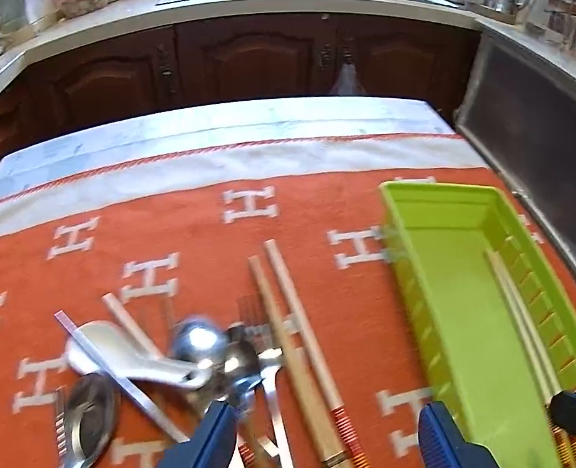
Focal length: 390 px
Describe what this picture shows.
Spoons, a fork and chopsticks lie on an orange-red patterned cloth beside a green plastic tray holding more chopsticks, with dark wooden cabinets behind.
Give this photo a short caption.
Cutlery and chopsticks beside a green tray
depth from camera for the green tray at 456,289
11.2 inches
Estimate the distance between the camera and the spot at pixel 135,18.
27.3 inches
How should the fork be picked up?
By the handle, away from the tines
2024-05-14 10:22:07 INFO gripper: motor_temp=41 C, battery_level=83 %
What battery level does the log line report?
The log line reports a battery level of 83 %.
